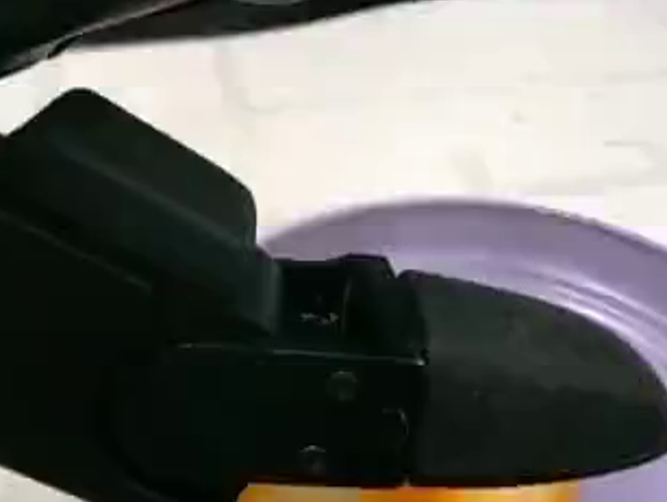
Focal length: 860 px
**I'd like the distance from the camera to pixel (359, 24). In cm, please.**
From where the picture was taken, pixel (359, 24) is about 49.3 centimeters away.

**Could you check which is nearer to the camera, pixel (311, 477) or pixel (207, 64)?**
Of pixel (311, 477) and pixel (207, 64), the one in front from the camera's view is pixel (311, 477).

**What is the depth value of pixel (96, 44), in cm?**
From where the picture was taken, pixel (96, 44) is about 45.1 centimeters away.

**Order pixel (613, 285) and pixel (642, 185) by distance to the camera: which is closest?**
Of pixel (613, 285) and pixel (642, 185), the camera is closer to pixel (613, 285).

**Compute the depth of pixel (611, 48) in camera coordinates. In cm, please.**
Judging by eye, pixel (611, 48) is 49.0 centimeters from the camera.

